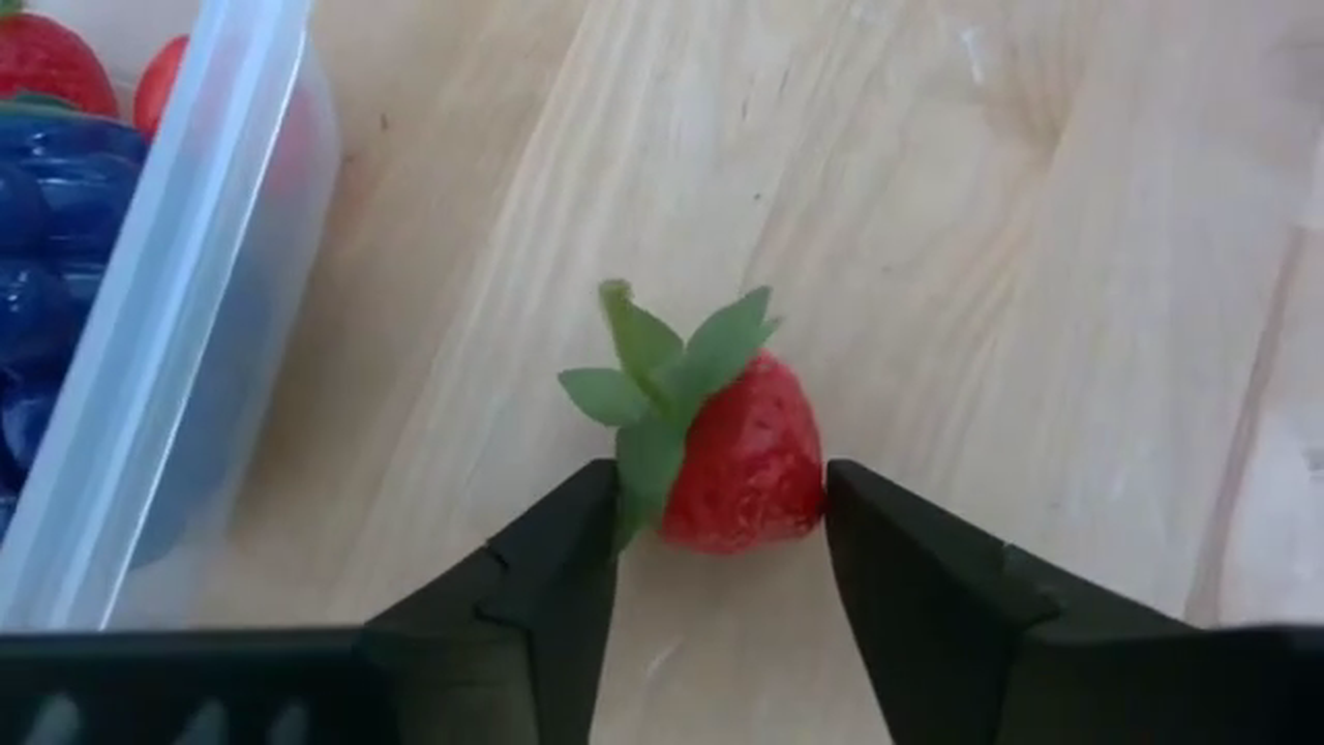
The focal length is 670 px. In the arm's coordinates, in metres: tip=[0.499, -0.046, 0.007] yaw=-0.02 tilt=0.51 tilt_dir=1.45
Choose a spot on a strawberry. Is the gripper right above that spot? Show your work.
Strawberry: pixel (737, 448)
Where the gripper would land: (729, 495)
Offset right in the image ≈ -0.001 m
Offset up in the image ≈ 0.007 m
Image right, in the arm's axes = (cos(yaw), sin(yaw)) = (cos(-0.02), sin(-0.02)) = (1.000, -0.020)
Image up, in the arm's axes = (-sin(yaw), cos(yaw)) = (0.020, 1.000)
Move = offset right × image right + offset up × image up = -0.001 × (1.000, -0.020) + 0.007 × (0.020, 1.000) = (-0.001, 0.007) m
Goal = tip + move = (0.499, -0.046) + (-0.001, 0.007) = (0.498, -0.039) m
Length of the move = √((-0.001)² + 0.007²) = 0.007 m
Lined up (within 0.02 m)? 0.007 < 0.02, so yes
